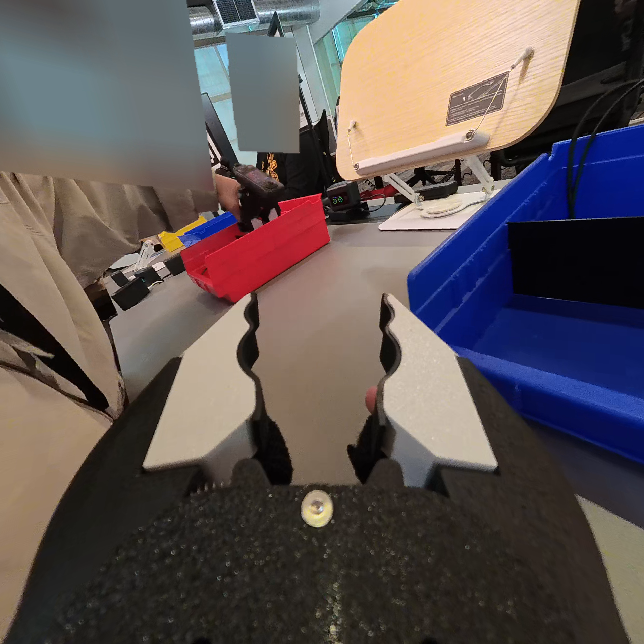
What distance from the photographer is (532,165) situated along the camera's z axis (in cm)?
26.1

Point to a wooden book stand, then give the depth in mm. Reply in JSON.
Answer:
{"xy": [435, 80], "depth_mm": 382}

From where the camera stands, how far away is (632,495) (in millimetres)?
134

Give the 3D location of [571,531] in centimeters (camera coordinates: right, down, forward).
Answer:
(4.6, 3.9, 5.0)

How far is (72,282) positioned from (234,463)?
0.38 m

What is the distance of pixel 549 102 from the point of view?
29.8cm

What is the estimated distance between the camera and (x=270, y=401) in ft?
0.90

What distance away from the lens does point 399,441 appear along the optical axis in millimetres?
68

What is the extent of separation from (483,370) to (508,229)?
0.496 feet

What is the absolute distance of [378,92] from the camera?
45.2 cm

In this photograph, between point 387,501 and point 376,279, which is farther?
point 376,279

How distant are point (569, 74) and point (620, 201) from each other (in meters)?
1.52

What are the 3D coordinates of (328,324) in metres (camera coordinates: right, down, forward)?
(0.009, 0.003, 0.354)

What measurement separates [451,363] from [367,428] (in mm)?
140

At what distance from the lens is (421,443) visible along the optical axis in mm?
64

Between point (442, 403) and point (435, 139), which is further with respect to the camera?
point (435, 139)

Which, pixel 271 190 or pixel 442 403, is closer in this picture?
pixel 442 403

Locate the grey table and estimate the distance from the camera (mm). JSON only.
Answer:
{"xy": [313, 265], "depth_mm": 547}

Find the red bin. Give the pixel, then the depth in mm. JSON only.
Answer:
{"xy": [265, 254], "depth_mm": 531}

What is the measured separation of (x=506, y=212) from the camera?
0.24 metres

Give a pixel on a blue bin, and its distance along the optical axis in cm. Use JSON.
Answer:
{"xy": [522, 331], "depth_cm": 23.3}
